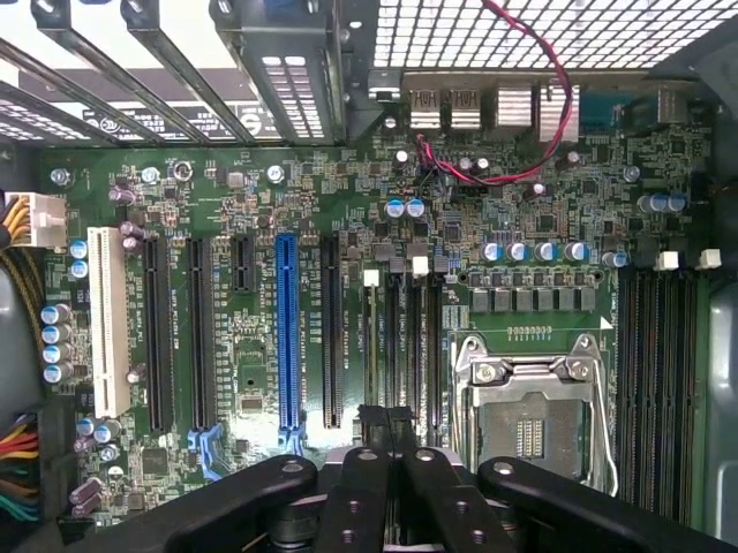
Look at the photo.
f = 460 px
| nearest pick (point <717, 82>, the empty processor socket seen at <533, 421>) | point <717, 82> |
| lens-to-point <363, 210> distance | 218 millimeters |
| depth at point <595, 278> | 222 millimeters |
| camera-to-motherboard seen at <346, 207> distance | 217 millimeters |
| point <536, 227> distance to camera | 220 millimeters |
| depth of point <490, 86> | 194 millimeters |
| depth to point <430, 336> | 220 millimeters |
